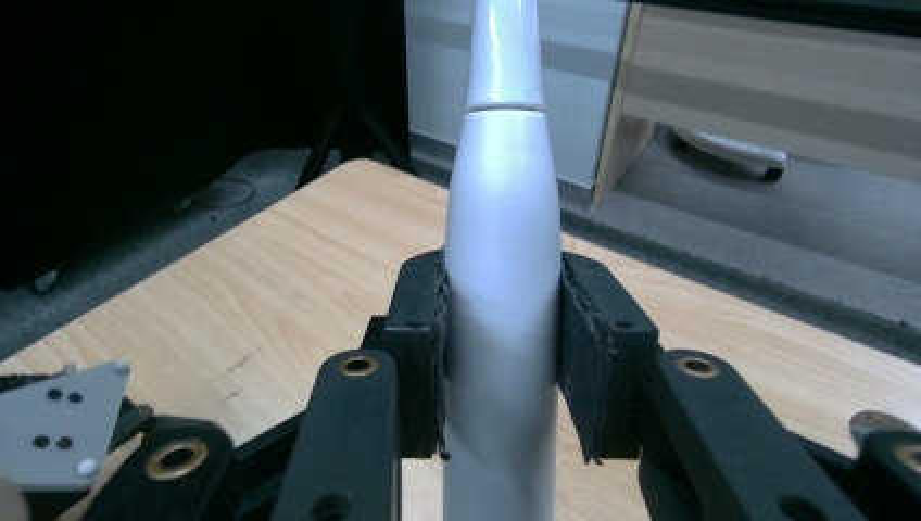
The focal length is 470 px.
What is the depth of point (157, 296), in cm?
40.7
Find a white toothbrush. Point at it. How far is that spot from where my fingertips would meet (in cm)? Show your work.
Where the fingertips would meet: pixel (497, 287), depth ≈ 11.2 cm
White toothbrush: pixel (500, 270), depth ≈ 8.8 cm
Forward = object depth - fingertip depth = 8.8 - 11.2 = -2.4 cm
Right of the fingertips ≈ -0.1 cm
Down from the fingertips ≈ -0.5 cm
Straight-line distance = √(forward² + right² + down²) = √((-2.4)² + (-0.1)² + (-0.5)²) = 2.5 cm
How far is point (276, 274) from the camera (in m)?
0.426
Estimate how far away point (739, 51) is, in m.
1.068
